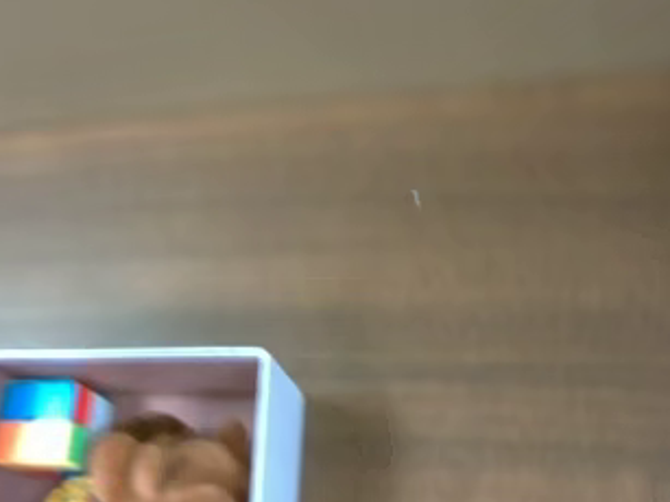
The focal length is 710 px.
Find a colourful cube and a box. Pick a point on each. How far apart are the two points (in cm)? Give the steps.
Colourful cube: pixel (57, 411), depth ~ 43.3 cm
Box: pixel (212, 385), depth ~ 44.1 cm
Gap in the image plane ~ 9.5 cm
Depth gap = 44.1 - 43.3 = 0.8 cm
Distance = sqrt(gap in the image plane**2 + depth gap**2) = sqrt(9.5**2 + 0.8**2) = 9.5 cm
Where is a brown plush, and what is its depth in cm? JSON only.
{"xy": [169, 474], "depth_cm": 36.7}
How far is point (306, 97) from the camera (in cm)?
57.3
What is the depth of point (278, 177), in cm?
54.4
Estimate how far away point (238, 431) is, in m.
0.42
